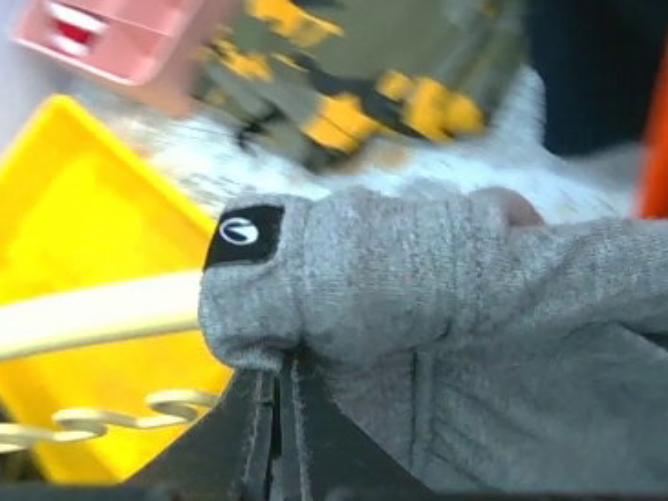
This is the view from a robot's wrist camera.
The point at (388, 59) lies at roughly 60.3 cm from the camera.
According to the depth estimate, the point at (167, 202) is 68.8 cm from the camera.
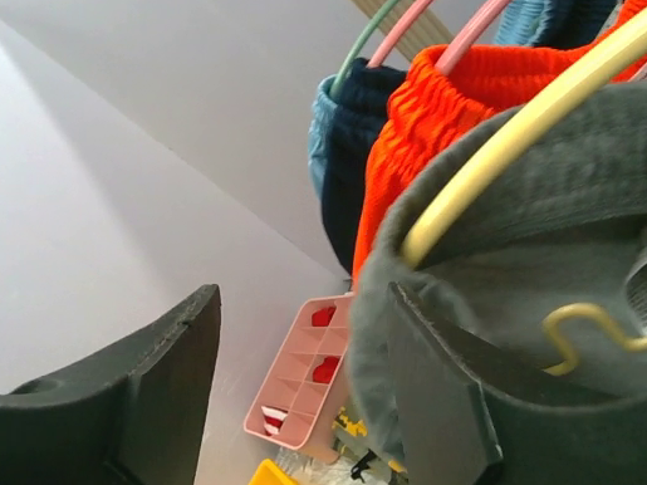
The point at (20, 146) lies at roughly 86.7 cm from the camera.
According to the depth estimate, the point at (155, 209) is 99.1 cm from the camera.
